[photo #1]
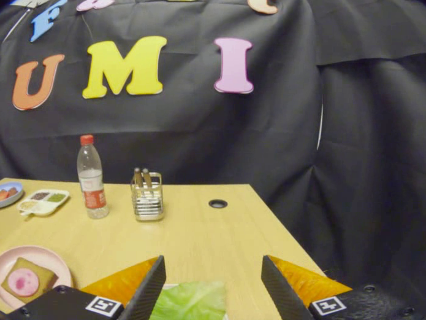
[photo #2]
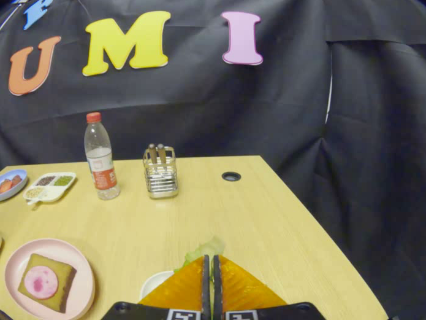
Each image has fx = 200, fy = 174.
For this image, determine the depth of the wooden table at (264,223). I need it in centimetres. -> 39.2
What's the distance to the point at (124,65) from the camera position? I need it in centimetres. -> 64.5
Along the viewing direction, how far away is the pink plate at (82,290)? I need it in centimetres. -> 17.5
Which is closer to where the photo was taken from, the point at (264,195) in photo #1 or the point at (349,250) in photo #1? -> point at (349,250) in photo #1
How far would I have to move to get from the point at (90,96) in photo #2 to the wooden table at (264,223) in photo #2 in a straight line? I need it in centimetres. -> 80.9
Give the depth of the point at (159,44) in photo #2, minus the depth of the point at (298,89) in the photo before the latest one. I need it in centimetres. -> -13.7
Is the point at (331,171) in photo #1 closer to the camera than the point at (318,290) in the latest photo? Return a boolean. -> false
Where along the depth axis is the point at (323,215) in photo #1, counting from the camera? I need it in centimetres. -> 73.0
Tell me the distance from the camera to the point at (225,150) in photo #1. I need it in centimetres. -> 85.8
